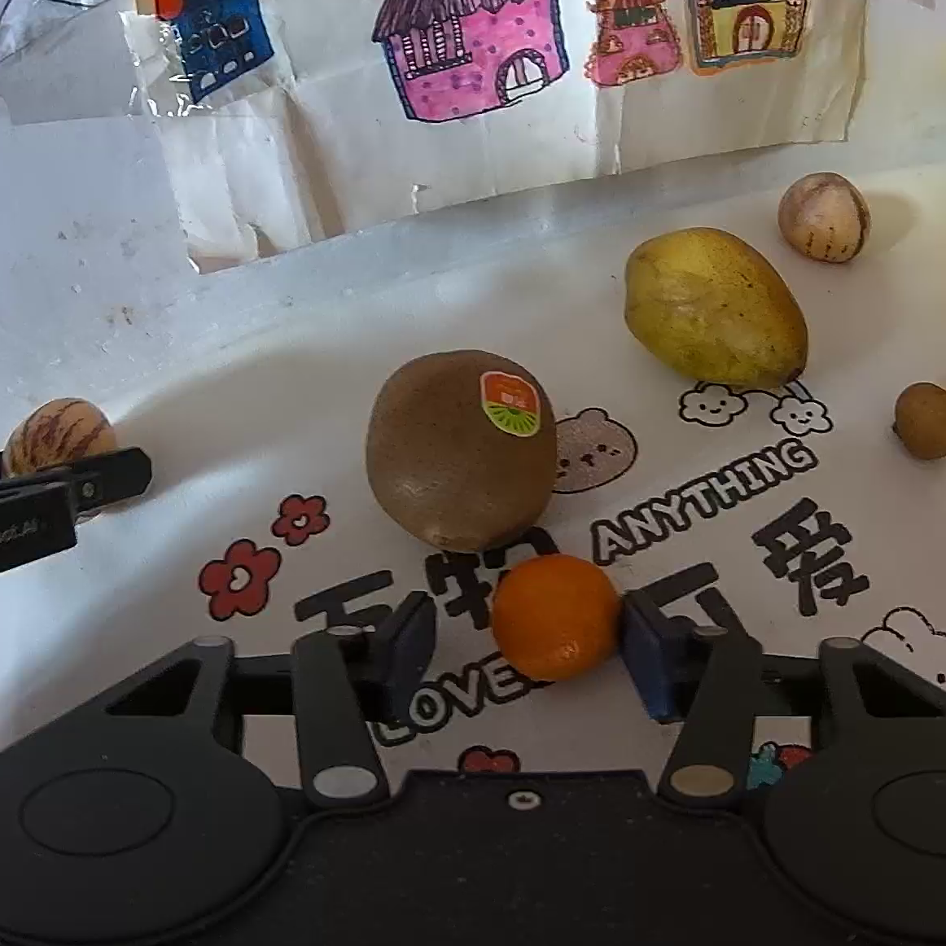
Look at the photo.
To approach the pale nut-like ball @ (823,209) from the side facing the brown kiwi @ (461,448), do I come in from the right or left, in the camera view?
Left.
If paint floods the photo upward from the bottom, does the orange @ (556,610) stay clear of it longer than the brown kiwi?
No.
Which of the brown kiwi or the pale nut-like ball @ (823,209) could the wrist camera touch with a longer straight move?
The pale nut-like ball.
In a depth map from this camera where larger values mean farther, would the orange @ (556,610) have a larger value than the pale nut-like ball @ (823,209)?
No.
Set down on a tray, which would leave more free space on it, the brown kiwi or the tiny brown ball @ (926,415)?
The tiny brown ball.
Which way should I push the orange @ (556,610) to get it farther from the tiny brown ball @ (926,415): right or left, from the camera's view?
Left.
